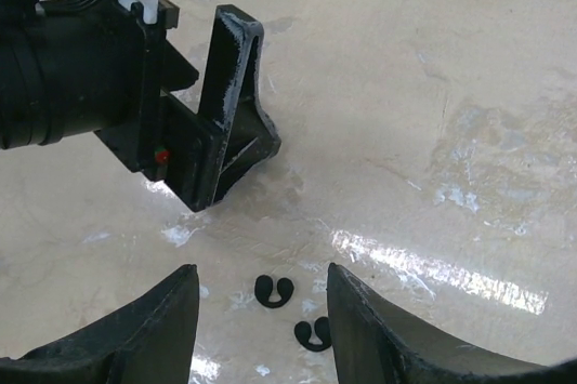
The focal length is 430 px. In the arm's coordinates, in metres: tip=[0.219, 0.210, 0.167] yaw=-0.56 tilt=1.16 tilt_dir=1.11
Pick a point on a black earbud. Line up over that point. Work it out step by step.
Black earbud: at (264, 283)
Spot straight below the gripper: (313, 307)
Offset right in the image ≈ -0.033 m
Offset up in the image ≈ 0.016 m
Image right, in the arm's axes = (cos(yaw), sin(yaw)) = (cos(-0.56), sin(-0.56)) = (0.847, -0.531)
Image up, in the arm's axes = (-sin(yaw), cos(yaw)) = (0.531, 0.847)
Move = offset right × image right + offset up × image up = -0.033 × (0.847, -0.531) + 0.016 × (0.531, 0.847) = (-0.019, 0.031) m
Goal = tip + move = (0.219, 0.210) + (-0.019, 0.031) = (0.200, 0.241) m
Length of the move = √((-0.019)² + 0.031²) = 0.036 m
Lined up already (within 0.02 m)? 0.036 ≥ 0.02, so no
